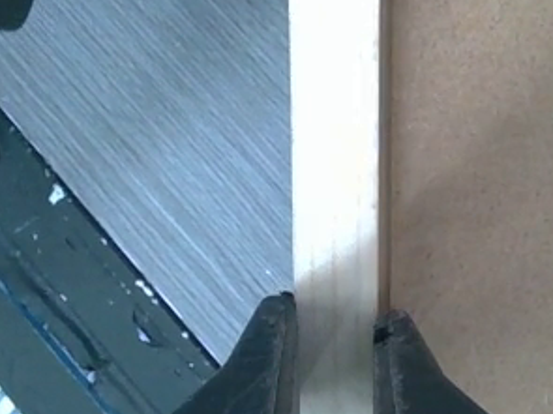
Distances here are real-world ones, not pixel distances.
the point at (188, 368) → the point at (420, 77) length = 22.0 centimeters.
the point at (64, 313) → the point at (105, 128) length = 9.0 centimeters.
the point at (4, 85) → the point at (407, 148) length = 24.6 centimeters.
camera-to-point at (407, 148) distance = 15.8 centimeters.
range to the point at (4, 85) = 35.7 centimeters.
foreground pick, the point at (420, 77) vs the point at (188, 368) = The point at (420, 77).
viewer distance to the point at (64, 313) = 37.0 centimeters.
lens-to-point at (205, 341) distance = 33.6 centimeters.
